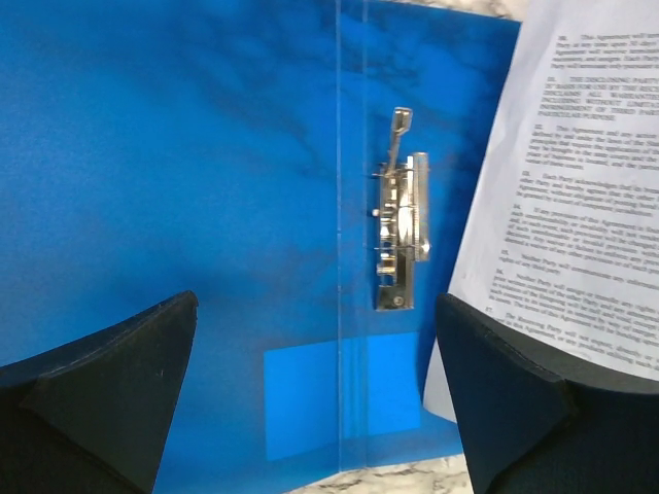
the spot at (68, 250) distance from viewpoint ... 22.0 centimeters.
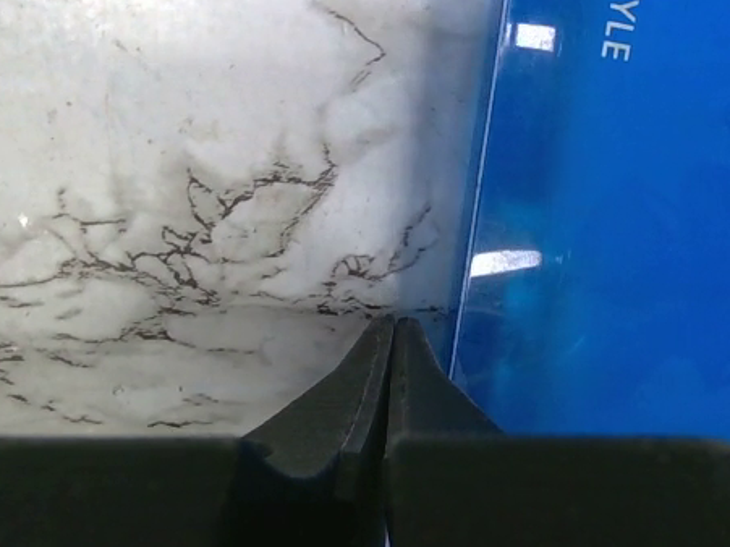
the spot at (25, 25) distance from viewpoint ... 12.0 centimeters.
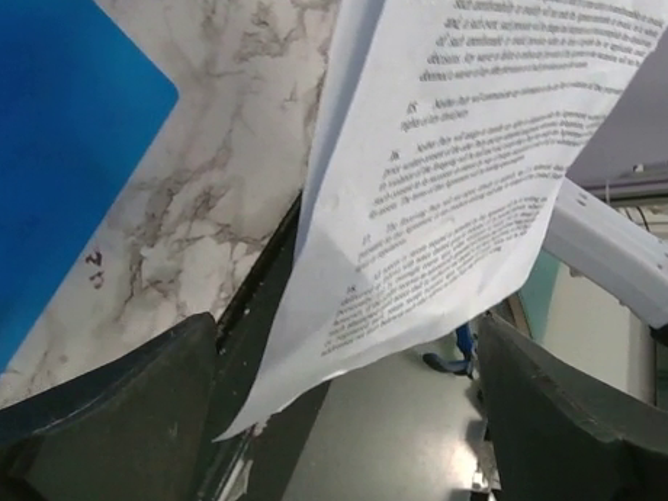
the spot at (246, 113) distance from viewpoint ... 42.4 centimeters.
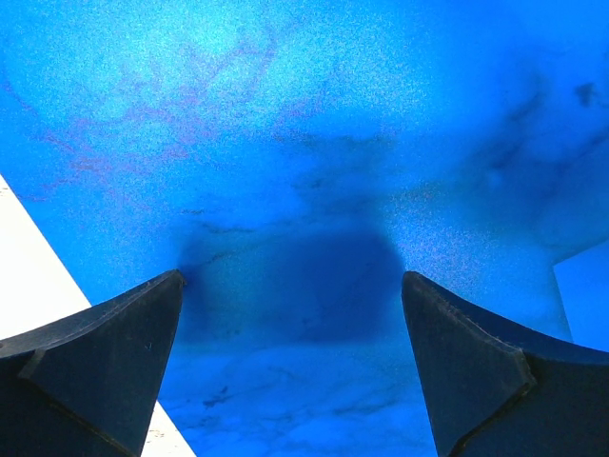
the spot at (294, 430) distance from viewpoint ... 17.8 centimeters.
